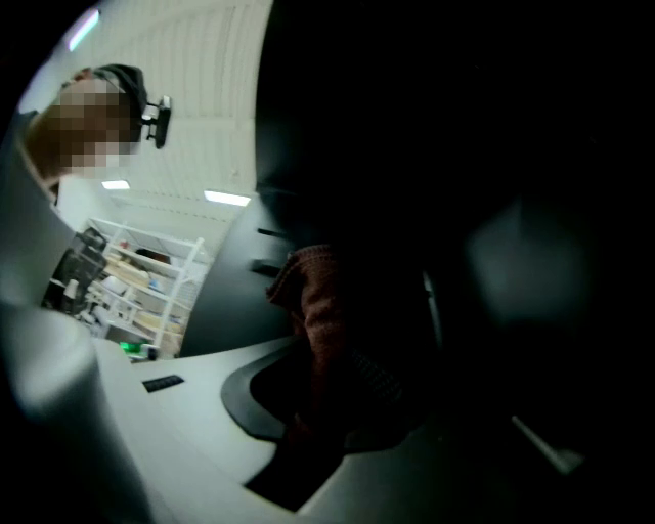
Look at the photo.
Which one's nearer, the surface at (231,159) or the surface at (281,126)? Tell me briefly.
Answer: The surface at (281,126) is the nearer one.
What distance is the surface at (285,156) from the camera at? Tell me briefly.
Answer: Somewhere near 0.6 ft.
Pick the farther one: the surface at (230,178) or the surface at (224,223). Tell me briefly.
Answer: The surface at (224,223) is more distant.
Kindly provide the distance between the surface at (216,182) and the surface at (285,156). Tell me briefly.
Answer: Estimated: 9.1 ft.
